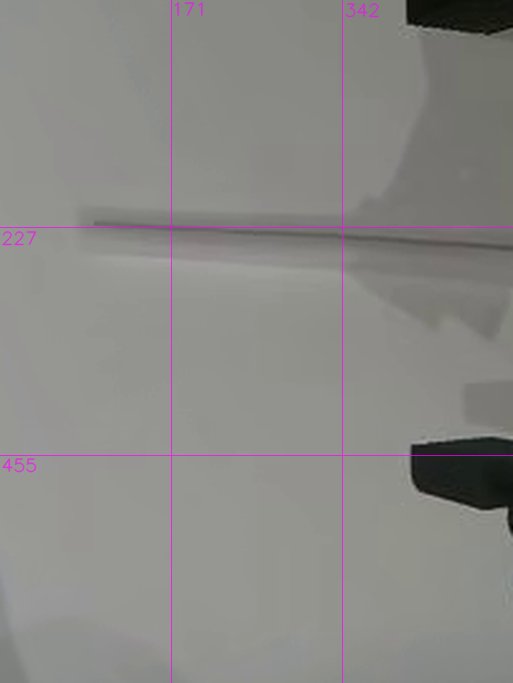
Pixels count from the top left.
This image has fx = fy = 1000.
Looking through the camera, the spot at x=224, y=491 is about 0.235 metres away.
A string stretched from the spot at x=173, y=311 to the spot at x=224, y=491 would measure 0.045 metres.
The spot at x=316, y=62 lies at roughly 0.231 metres from the camera.
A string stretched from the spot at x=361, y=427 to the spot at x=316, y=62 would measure 0.085 metres.
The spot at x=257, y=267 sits 0.234 metres from the camera.
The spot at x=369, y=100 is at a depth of 0.224 metres.
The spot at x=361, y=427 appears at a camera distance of 0.220 metres.
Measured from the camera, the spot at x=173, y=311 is 0.244 metres away.
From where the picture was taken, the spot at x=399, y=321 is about 0.218 metres away.
